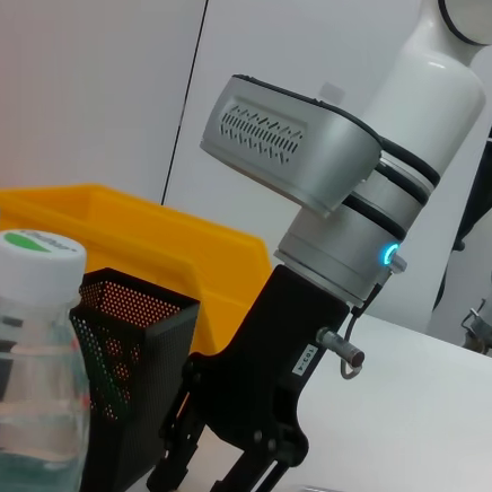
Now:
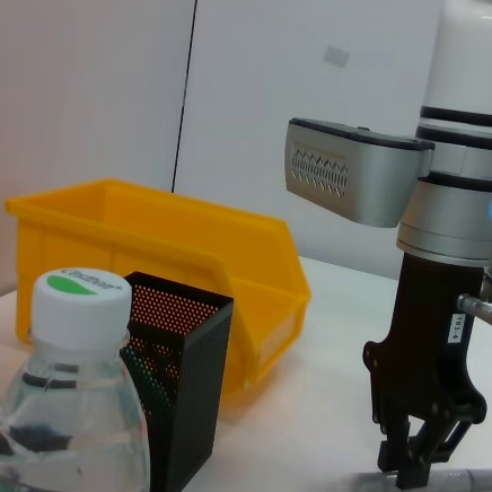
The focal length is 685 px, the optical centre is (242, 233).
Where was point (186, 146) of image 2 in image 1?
[179, 166]
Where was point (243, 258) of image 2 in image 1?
[219, 273]
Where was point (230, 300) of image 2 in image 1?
[196, 302]
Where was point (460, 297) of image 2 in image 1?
moved
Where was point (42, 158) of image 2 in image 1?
[33, 158]
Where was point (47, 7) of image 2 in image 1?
[54, 13]
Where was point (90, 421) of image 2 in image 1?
[31, 376]
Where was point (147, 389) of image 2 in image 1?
[103, 379]
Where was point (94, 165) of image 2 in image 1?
[84, 172]
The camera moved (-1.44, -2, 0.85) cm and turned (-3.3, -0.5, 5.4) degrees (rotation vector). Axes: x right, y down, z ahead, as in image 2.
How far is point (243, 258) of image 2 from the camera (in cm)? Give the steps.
Same point in image 1: (219, 273)
Lens distortion: small
Without the rotation = (219, 273) rotated by (3.3, 0.5, -5.4) degrees = (227, 235)
Disparity in y = 235 - 258 = -23 px
Pixels from centre = 235 - 233 = 2 px
Depth = (focal length * move down - pixels from centre * move ahead) / disparity = (685 * (-2) - 2 * 0.85) / (-23) = (-1370 - 1.7) / (-23) = -1371.7 / (-23) = 59.6 cm
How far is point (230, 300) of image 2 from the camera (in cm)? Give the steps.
Same point in image 1: (196, 302)
Lens distortion: small
Without the rotation = (196, 302) rotated by (3.3, 0.5, -5.4) degrees = (207, 266)
Disparity in y = 266 - 300 = -34 px
Pixels from centre = 266 - 233 = 33 px
Depth = (focal length * move down - pixels from centre * move ahead) / disparity = (685 * (-2) - 33 * 0.85) / (-34) = (-1370 - 28.05) / (-34) = -1398.05 / (-34) = 41.1 cm
